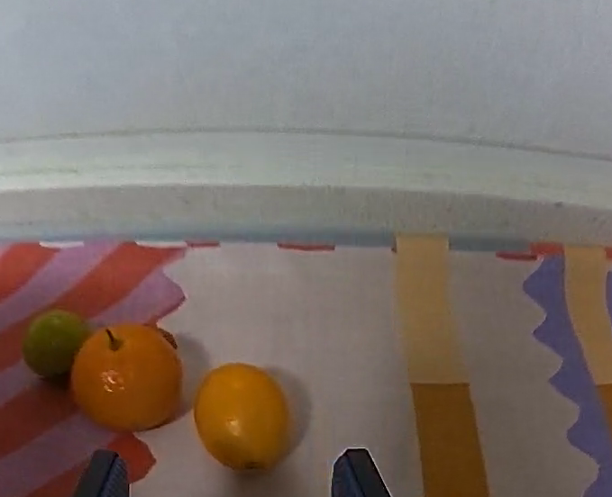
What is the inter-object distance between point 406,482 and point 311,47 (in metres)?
0.172

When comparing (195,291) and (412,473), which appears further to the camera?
(195,291)

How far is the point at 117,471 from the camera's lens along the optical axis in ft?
0.323

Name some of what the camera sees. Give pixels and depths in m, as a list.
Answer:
- small green fruit [56, 341]: 0.195 m
- lemon [242, 416]: 0.169 m

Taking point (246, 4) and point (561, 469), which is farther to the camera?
point (246, 4)

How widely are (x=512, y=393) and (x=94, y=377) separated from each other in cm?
16.2

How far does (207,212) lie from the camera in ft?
0.829

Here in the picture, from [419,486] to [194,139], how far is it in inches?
6.85

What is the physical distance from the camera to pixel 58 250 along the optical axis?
0.826 feet

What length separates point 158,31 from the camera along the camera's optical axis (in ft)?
0.703

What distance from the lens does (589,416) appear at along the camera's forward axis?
0.663 feet

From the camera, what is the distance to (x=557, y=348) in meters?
0.230

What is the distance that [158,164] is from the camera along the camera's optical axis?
9.84 inches

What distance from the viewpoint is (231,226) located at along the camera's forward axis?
0.842 feet

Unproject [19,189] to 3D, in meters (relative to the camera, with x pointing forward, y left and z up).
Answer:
(0.244, 0.137, 0.032)

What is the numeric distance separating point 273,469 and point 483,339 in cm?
10.9

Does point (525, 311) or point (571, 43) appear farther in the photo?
point (525, 311)

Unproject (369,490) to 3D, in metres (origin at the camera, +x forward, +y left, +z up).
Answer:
(0.096, -0.013, -0.044)
